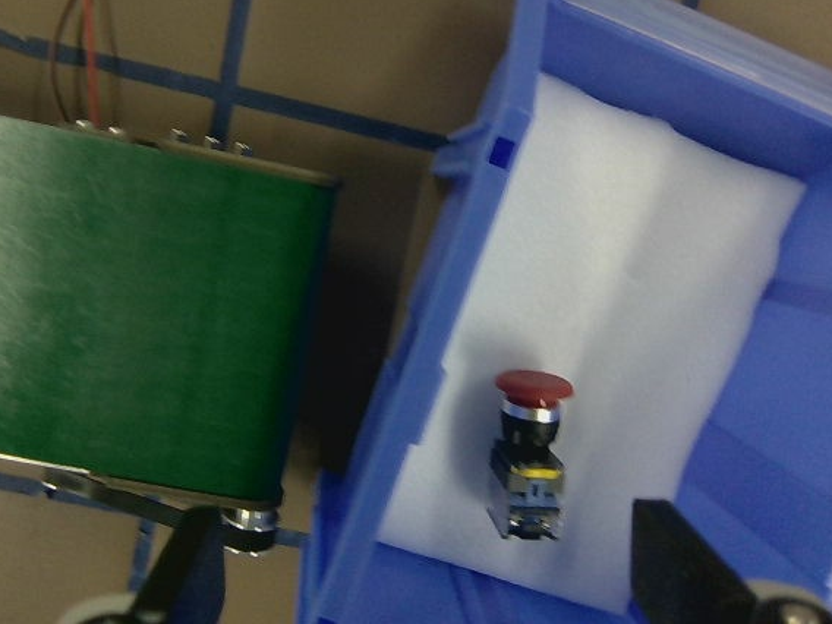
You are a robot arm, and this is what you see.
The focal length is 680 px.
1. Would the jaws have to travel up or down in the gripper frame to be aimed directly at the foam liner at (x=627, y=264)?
Shift up.
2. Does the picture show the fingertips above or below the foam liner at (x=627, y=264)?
The fingertips appear below the foam liner at (x=627, y=264) in the picture.
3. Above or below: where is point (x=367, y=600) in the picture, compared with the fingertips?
In the picture, point (x=367, y=600) is below the fingertips.
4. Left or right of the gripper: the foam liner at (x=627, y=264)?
Easy: right.
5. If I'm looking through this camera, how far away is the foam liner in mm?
It's 359 mm away.
